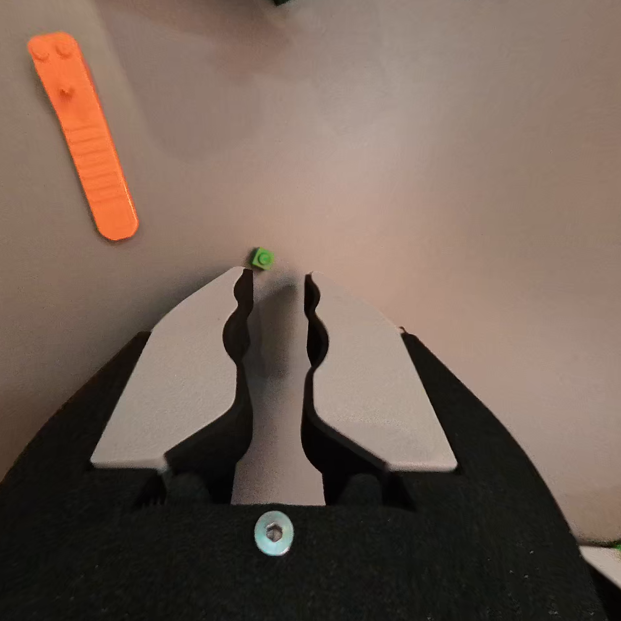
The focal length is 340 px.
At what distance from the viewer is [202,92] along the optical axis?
133 mm

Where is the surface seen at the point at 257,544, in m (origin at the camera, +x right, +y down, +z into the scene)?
(-0.008, 0.034, 0.049)

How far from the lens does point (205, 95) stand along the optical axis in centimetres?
13.4

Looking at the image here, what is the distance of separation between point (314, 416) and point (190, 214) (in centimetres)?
10.5

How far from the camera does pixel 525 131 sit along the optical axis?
182 mm

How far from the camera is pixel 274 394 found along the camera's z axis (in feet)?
0.52

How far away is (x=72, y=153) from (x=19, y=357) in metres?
0.08

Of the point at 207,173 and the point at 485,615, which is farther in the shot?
the point at 207,173

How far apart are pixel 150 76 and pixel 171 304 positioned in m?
0.09

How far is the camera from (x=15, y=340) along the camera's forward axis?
0.12m

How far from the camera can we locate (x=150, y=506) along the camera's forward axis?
0.06m

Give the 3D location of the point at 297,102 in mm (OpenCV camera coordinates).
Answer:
(-7, -92, 145)

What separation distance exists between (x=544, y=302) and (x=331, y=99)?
6.13 inches

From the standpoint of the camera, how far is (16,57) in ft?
0.37

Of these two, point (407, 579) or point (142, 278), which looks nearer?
point (407, 579)

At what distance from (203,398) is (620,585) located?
9.45 inches

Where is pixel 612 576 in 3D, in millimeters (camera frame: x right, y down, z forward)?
(151, 135, 194)

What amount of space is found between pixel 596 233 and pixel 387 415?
0.20 m

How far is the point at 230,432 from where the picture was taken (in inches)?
2.72

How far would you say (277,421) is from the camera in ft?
0.53
